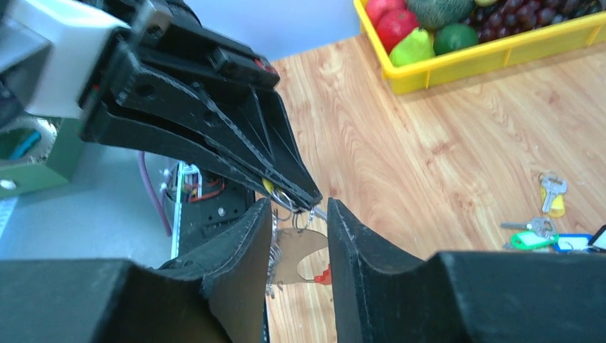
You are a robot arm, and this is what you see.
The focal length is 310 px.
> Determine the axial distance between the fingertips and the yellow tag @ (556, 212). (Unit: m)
~0.109 meters
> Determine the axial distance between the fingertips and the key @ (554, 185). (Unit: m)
~0.143 meters
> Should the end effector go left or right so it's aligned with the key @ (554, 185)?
right
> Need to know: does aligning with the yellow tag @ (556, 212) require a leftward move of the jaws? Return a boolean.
false
